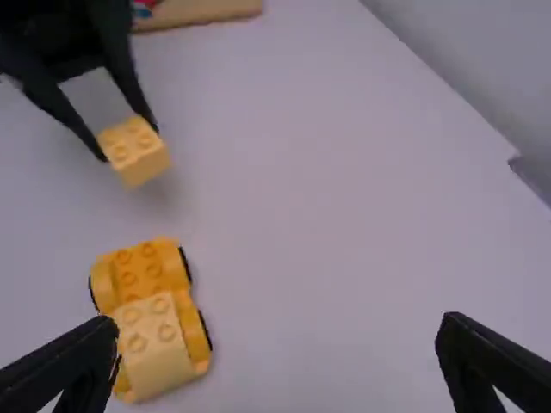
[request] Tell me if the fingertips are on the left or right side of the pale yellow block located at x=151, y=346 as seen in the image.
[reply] right
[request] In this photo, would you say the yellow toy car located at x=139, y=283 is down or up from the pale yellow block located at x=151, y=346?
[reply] up
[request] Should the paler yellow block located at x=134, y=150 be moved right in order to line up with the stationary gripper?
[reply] yes
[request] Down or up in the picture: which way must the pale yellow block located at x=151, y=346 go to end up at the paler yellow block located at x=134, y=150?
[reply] up
